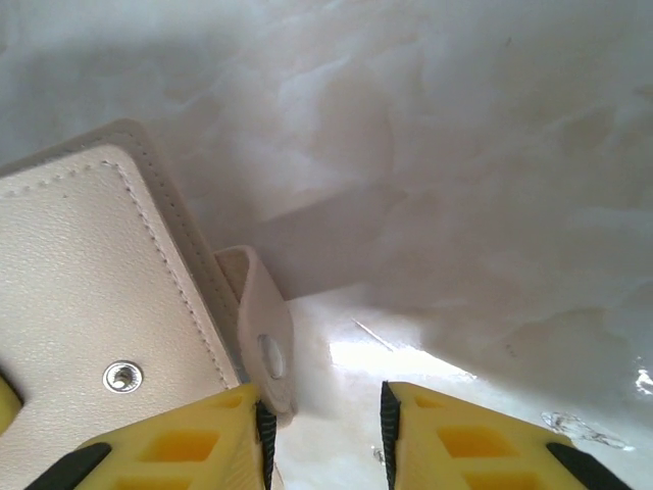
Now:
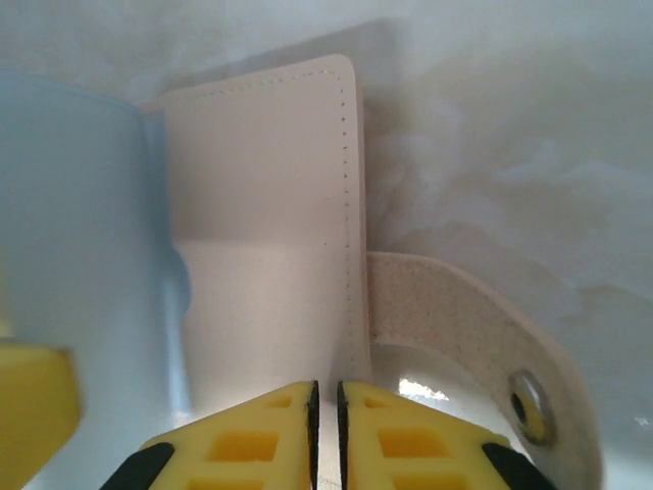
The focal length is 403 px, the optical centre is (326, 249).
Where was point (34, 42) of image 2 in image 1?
[145, 58]
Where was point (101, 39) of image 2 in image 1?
[231, 46]
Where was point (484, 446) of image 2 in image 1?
on the gripper
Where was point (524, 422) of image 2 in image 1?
on the gripper
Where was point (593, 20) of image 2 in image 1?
out of view
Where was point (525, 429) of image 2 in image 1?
on the gripper
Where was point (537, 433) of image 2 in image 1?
on the gripper
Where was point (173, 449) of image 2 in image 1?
on the gripper
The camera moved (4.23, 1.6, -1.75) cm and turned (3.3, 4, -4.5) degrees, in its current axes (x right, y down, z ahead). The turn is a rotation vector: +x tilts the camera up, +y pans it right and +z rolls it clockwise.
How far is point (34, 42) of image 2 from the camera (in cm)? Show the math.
Match in image 1: (145, 58)
Lens distortion: small
With the camera's turn undone = (145, 58) rotated by (-3.3, -4, 4.5) degrees = (130, 65)
Parallax in x = 130 - 34 = 96 px
Pixels from centre = 130 - 326 = -196 px
Depth = (focal length × move right - pixels from centre × move ahead) / parallax = (403 × 4.23 - (-196) × (-1.75)) / 96 = (1704.69 - 343) / 96 = 1361.69 / 96 = 14.2 cm
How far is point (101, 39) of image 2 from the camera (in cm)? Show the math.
Match in image 1: (231, 46)
Lens distortion: small
With the camera's turn undone = (231, 46) rotated by (-3.3, -4, 4.5) degrees = (219, 63)
Parallax in x = 219 - 101 = 118 px
Pixels from centre = 219 - 326 = -107 px
Depth = (focal length × move right - pixels from centre × move ahead) / parallax = (403 × 4.23 - (-107) × (-1.75)) / 118 = (1704.69 - 187.25) / 118 = 1517.44 / 118 = 12.9 cm
